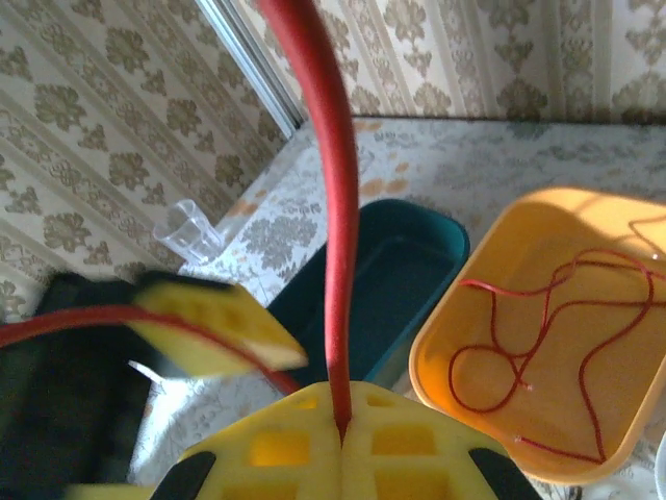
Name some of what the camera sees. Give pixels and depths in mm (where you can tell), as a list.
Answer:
- red cable [335, 208]
- teal bin [411, 276]: 474 mm
- table [458, 156]: 568 mm
- orange bin [520, 229]: 405 mm
- clear cup [193, 229]

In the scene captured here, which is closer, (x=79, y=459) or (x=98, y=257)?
(x=79, y=459)

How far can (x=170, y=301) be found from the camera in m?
0.154

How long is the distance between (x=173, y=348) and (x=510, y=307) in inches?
13.16

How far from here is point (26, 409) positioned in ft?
0.425

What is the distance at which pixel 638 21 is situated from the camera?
40.1cm

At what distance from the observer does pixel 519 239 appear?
0.411 metres

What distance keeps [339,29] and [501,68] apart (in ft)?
0.852

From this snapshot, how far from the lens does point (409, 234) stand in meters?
0.498

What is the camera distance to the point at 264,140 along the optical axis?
0.879m

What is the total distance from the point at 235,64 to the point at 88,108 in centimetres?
28.5

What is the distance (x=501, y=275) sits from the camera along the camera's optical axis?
1.342 ft

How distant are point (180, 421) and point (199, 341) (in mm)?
422

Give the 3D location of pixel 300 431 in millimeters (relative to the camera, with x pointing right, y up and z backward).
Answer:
(-6, -32, -71)

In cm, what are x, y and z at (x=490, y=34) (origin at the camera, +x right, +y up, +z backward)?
(19.2, 26.6, -49.9)

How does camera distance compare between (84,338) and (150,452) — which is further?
(150,452)

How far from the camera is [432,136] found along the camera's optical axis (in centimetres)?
62.2
